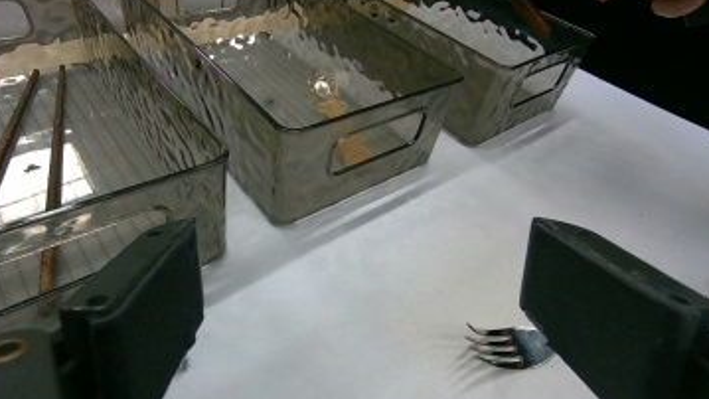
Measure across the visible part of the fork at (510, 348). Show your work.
Real size ≈ 2.3 cm
Edges: (509, 368), (511, 329)
Size in pixels = √((511 − 509)² + (368 − 329)²) = 39 px
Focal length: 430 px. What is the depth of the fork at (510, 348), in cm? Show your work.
Distance from the camera = focal length × real size ÷ size in pixels = 430 × 2.3 ÷ 39 = 25.4 cm
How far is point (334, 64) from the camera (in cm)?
40.3
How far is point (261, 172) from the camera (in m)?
0.262
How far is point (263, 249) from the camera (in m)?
0.264
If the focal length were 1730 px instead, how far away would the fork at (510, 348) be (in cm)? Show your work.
Distance from the camera = focal length × real size ÷ size in pixels = 1730 × 2.3 ÷ 39 = 102.0 cm
